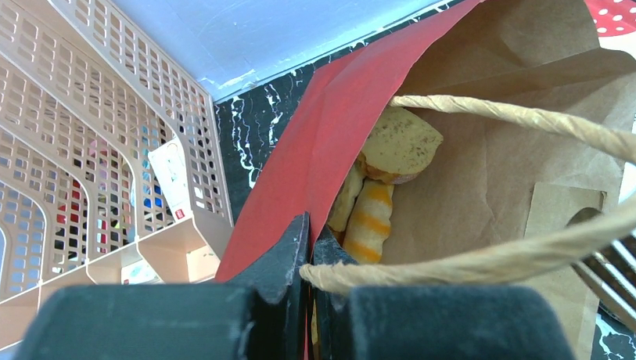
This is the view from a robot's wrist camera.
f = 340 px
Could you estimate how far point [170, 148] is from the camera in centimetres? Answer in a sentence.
The z-distance from the camera to point [170, 148] is 46.3 cm.
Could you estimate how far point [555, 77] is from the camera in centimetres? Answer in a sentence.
The z-distance from the camera to point [555, 77] is 22.8 cm.
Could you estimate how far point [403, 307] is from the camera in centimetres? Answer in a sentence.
The z-distance from the camera to point [403, 307] is 3.2 cm.
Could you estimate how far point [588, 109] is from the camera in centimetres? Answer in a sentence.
The z-distance from the camera to point [588, 109] is 22.6 cm.
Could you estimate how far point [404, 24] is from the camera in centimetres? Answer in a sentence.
The z-distance from the camera to point [404, 24] is 48.7 cm.
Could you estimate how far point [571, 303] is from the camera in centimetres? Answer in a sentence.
The z-distance from the camera to point [571, 303] is 22.3 cm.
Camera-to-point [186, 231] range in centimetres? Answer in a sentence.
The estimated depth of point [186, 231] from the camera is 41.2 cm.
